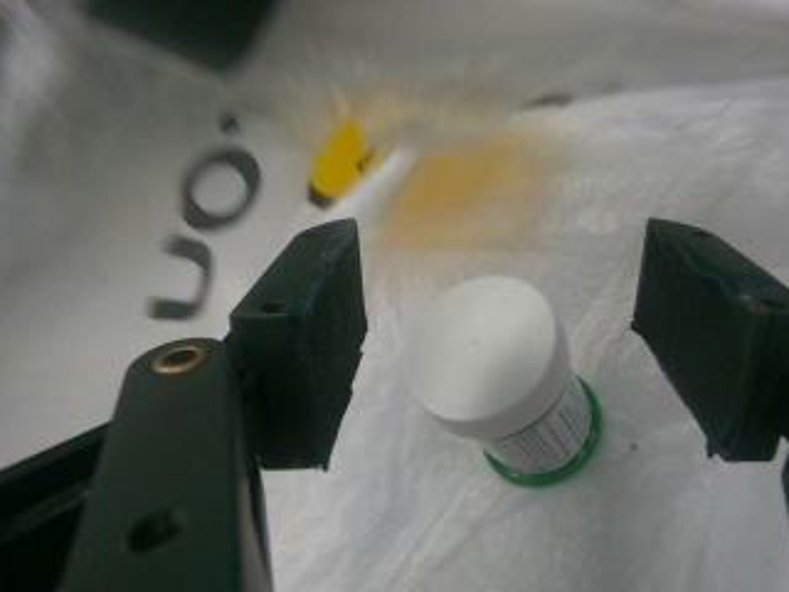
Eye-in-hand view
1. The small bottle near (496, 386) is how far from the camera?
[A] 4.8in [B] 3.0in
A
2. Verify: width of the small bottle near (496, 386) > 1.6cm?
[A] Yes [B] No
A
